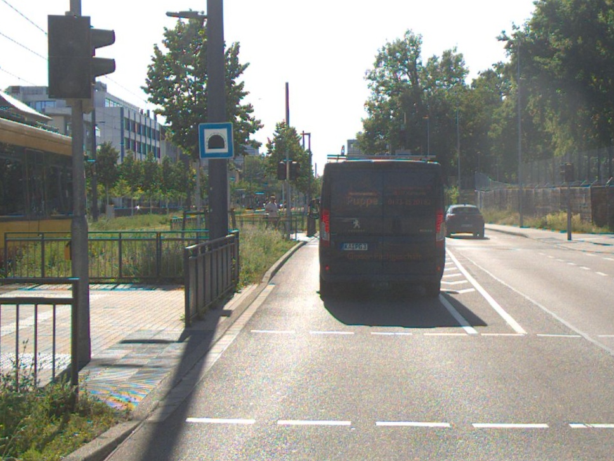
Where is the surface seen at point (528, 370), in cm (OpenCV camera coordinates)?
(210, 126, 962)

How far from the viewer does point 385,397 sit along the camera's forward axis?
329 inches

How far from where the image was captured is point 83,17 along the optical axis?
9.86 meters

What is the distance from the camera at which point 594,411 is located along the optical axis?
25.6ft

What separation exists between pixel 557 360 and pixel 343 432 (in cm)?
403

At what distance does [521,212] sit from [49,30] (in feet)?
166

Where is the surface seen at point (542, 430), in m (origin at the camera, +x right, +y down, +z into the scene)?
(1.67, 1.35, 7.20)

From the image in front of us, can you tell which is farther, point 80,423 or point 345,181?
point 345,181

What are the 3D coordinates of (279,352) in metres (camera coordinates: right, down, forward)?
(-0.29, 1.20, 10.75)

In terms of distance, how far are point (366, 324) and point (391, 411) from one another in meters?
5.52

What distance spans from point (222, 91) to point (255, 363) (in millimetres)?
19145

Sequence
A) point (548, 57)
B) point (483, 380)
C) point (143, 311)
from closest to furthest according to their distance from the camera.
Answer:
point (483, 380) → point (143, 311) → point (548, 57)

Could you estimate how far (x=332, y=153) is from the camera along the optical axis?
16.1 metres

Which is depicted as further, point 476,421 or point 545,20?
point 545,20

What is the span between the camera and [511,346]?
11.3m

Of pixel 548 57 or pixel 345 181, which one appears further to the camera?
pixel 548 57

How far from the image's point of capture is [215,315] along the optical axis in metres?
14.1

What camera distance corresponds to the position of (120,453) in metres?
6.27

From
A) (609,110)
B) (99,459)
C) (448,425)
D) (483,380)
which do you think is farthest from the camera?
(609,110)

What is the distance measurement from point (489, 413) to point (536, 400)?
0.64 meters

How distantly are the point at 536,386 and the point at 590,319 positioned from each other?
5.11 metres

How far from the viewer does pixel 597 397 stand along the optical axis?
8.43 metres

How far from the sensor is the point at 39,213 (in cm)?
2436
